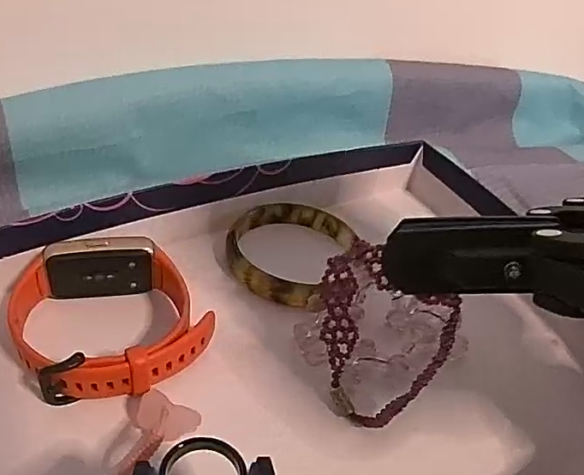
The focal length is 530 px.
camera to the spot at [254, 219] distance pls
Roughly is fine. 24 cm.
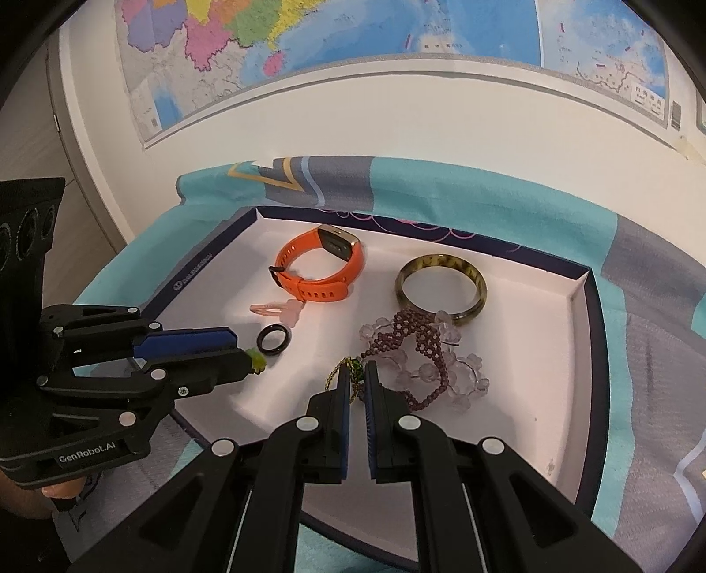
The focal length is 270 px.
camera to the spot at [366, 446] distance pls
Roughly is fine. 12 cm.
